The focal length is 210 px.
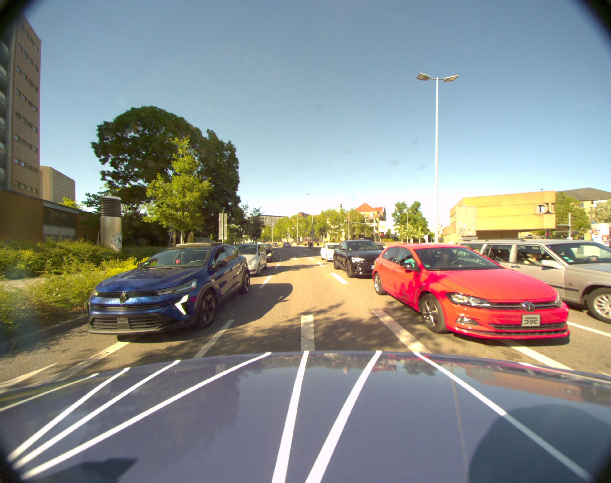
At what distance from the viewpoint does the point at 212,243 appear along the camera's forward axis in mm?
43686

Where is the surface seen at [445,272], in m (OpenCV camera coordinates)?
(3.08, 0.63, 4.76)

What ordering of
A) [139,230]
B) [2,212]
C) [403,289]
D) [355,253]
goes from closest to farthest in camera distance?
[403,289]
[355,253]
[2,212]
[139,230]

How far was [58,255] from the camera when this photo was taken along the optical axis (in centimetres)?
1015

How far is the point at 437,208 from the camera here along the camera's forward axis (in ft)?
45.7

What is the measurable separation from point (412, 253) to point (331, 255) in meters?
11.4

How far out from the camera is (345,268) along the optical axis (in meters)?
9.49

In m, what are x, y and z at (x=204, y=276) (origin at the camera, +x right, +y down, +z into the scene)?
(-2.04, 0.64, 4.27)

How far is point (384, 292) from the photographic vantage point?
17.8ft

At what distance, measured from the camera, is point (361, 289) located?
737 centimetres

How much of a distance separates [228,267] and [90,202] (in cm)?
1728

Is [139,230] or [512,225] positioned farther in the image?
[139,230]

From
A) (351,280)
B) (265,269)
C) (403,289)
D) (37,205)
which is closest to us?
(403,289)

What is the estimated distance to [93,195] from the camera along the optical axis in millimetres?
15698

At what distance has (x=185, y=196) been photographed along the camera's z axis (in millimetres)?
8736

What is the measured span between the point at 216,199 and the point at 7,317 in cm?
2921

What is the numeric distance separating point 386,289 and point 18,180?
183 feet

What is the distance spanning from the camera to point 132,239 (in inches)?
1183

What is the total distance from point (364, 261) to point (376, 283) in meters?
2.48

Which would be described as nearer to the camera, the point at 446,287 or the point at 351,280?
the point at 446,287

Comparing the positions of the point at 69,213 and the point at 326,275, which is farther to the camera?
the point at 69,213

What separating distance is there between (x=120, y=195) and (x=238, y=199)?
1574cm

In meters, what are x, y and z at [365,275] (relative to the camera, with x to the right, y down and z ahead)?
(2.28, 1.22, 8.34)
